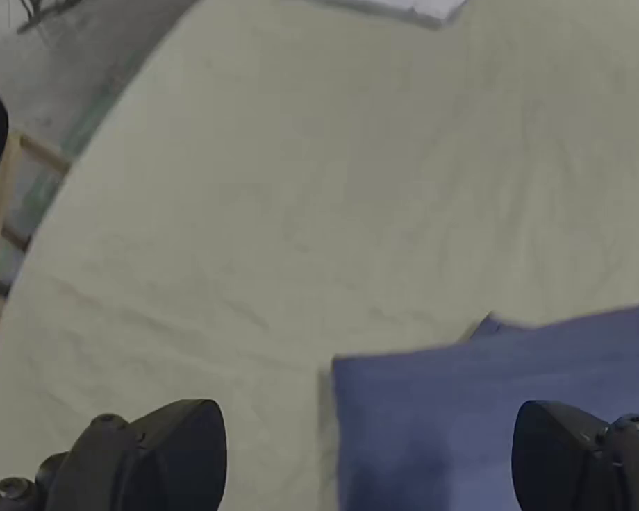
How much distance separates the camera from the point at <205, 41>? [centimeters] 38.5
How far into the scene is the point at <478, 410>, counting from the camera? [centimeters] 17.5
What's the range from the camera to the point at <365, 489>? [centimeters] 16.8
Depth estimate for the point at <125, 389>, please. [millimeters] 222
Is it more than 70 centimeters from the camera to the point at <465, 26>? no
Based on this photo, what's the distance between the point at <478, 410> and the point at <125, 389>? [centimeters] 20.5
